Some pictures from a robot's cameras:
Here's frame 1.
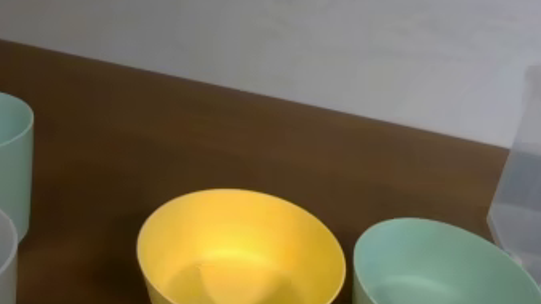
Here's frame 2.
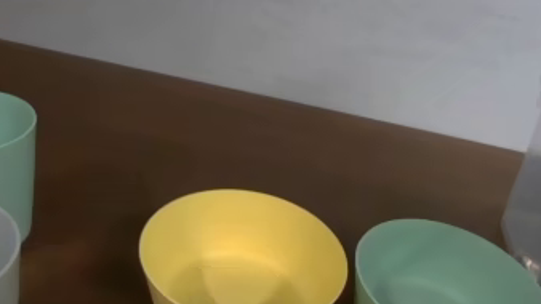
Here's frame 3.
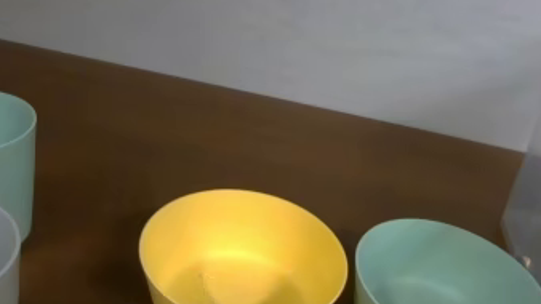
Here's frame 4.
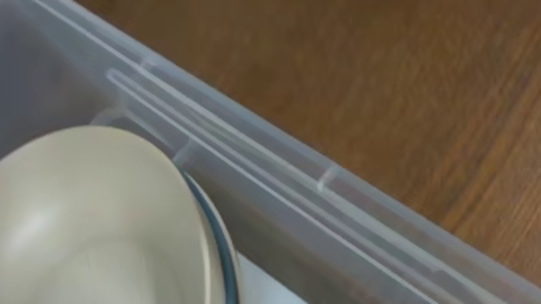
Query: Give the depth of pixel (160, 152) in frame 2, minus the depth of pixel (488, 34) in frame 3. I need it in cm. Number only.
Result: -8.7
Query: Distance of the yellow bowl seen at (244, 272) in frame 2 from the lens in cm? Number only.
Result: 34.4
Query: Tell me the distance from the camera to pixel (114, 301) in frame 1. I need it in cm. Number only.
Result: 31.0
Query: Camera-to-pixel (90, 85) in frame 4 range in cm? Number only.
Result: 39.0
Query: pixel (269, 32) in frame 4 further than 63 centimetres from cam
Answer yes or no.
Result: No
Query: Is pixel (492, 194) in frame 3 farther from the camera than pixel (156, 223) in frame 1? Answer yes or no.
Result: Yes
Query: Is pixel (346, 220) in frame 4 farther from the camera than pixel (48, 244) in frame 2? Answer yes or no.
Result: No
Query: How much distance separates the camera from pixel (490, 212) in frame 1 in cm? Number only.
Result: 44.2
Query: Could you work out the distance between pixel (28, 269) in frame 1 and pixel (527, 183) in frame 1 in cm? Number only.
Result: 34.5
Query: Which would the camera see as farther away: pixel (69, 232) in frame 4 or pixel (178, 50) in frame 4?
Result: pixel (178, 50) in frame 4
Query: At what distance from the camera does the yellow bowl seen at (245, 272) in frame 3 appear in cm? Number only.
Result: 34.5
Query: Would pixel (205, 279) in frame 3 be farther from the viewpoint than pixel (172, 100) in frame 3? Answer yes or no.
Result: No
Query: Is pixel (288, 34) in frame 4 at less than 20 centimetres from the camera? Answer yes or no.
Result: No
